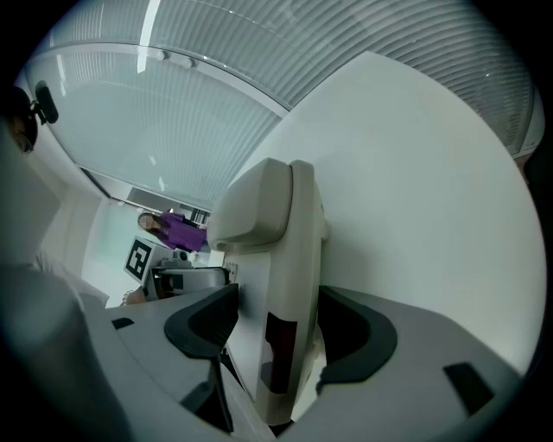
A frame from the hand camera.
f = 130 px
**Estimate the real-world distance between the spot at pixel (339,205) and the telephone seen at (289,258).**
9.2 cm.

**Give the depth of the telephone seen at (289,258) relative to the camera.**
6.3 cm.

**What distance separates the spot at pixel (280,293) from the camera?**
6.1 cm.

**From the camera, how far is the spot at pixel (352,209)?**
11.3 cm.

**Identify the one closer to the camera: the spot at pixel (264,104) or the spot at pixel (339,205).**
The spot at pixel (339,205).

